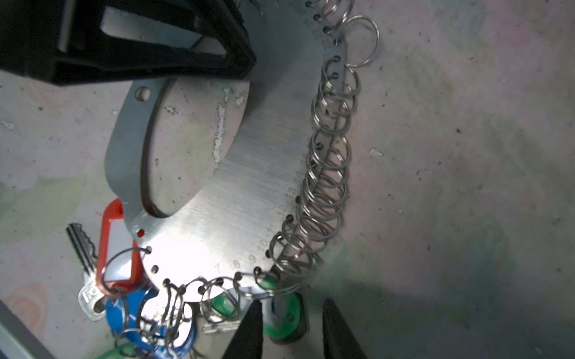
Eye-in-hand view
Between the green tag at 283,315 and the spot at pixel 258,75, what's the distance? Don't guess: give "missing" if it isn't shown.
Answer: about 0.122 m
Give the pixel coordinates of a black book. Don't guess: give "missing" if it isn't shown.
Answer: missing
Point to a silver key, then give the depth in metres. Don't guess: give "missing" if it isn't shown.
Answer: 84,258, 0.119 m
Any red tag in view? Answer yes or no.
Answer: yes
